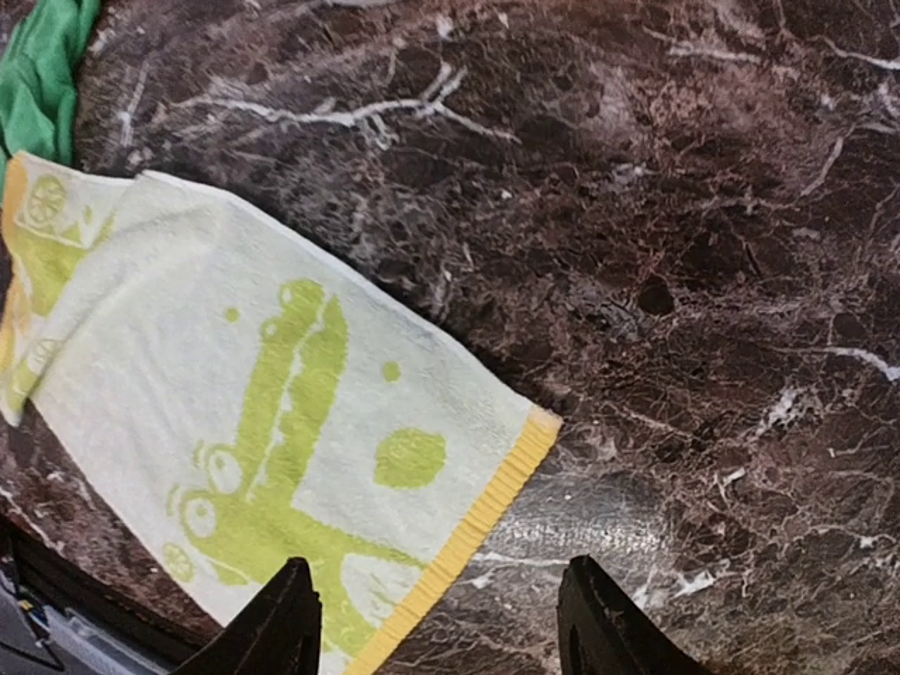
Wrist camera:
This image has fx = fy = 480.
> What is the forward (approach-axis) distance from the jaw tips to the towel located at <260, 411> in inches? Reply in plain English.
About 5.4 inches, forward only.
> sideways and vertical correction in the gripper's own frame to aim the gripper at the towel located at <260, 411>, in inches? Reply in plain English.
The gripper should go 3.7 inches to the left and 2.0 inches down.
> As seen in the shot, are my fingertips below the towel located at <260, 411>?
Yes.
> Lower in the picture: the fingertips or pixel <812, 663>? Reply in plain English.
In the picture, pixel <812, 663> appears lower than the fingertips.
